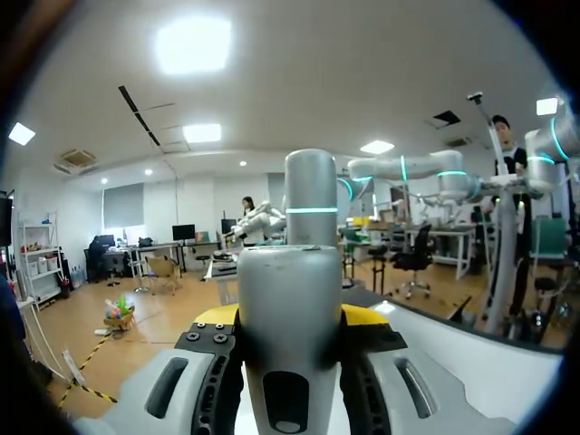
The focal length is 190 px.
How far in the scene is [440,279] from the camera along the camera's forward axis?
2268mm

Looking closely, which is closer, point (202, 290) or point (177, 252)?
point (202, 290)

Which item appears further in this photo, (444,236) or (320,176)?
(444,236)

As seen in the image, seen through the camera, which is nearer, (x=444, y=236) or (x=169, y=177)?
(x=444, y=236)

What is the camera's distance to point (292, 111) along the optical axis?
7.988 feet

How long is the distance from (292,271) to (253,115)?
2.895 m

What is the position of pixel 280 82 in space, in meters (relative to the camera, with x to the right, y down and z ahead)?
(-0.161, -1.603, 1.723)

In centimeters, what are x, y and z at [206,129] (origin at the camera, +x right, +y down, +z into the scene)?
(-137.9, -148.5, 249.8)

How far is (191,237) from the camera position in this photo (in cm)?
417.5

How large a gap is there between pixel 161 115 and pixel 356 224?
4.808 meters

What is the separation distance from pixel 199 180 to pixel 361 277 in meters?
4.324

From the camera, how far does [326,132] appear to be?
3.181 metres

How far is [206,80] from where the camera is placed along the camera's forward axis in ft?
4.753

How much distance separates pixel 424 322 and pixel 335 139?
3.652 metres

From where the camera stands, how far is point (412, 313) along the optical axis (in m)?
0.495

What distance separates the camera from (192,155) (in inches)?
126.60

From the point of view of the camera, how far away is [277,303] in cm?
7.3

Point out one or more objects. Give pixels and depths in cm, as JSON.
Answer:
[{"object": "probe", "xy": [310, 273], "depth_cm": 7.6}]
